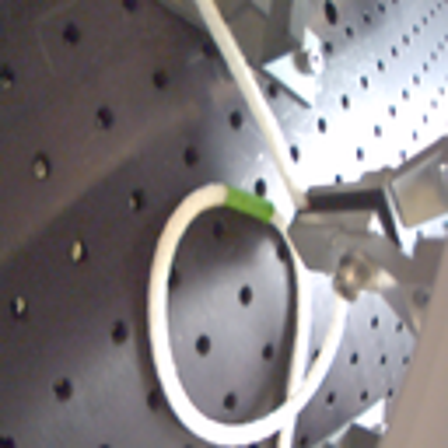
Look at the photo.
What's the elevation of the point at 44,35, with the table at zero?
0.0 centimeters

